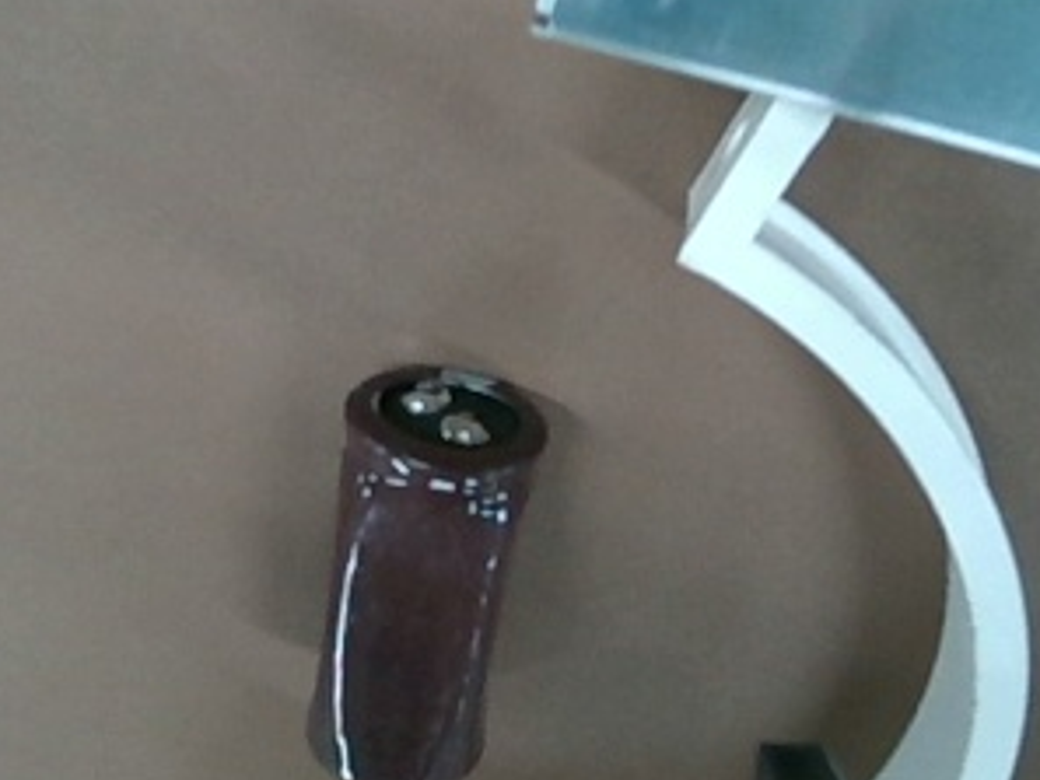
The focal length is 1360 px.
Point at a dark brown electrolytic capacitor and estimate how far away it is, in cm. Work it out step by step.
Pixel: (428, 578)
Edges: (333, 570), (507, 589)
Size in the image = sqrt((507 - 333)**2 + (589 - 570)**2) = 175 px
Actual size ~ 2.6 cm
Depth = focal length * actual size / size in the image = 1360 * 2.6 / 175 = 20.2 cm
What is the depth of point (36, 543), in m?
0.239
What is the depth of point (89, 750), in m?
0.255
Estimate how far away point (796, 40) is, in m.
0.146
